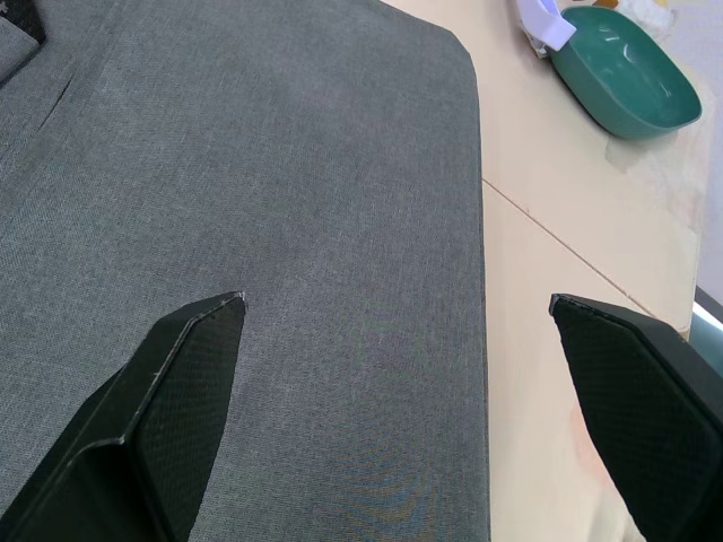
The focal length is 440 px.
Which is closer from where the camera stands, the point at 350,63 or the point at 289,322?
the point at 289,322

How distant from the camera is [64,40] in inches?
7.36

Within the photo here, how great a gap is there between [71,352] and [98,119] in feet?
0.314

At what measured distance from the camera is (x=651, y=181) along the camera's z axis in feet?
1.276

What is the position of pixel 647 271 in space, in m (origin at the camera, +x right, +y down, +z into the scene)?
(0.213, 0.002, 0.323)

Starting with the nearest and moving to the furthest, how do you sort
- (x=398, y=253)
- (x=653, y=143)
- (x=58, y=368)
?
(x=58, y=368)
(x=398, y=253)
(x=653, y=143)

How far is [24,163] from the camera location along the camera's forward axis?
16.2 cm

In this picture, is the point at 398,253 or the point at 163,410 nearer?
the point at 163,410

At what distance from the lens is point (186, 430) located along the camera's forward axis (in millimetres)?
70

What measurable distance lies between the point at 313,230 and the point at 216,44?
113 mm

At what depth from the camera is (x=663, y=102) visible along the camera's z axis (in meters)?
0.415

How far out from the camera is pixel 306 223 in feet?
0.642

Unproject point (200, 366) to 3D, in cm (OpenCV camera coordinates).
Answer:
(-2.7, 1.7, 7.5)

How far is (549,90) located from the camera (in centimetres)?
39.2

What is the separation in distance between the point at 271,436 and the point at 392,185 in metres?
0.133

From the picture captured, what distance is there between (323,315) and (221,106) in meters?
0.110

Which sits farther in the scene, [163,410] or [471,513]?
[471,513]

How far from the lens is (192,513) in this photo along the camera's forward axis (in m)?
0.074

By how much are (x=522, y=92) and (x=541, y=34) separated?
5.6cm

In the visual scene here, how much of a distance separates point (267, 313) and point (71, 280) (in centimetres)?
6.8

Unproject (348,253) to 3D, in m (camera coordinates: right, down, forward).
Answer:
(-0.005, -0.007, 0.197)

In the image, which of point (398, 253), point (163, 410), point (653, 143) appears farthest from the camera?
point (653, 143)

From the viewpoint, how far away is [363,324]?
0.185 metres
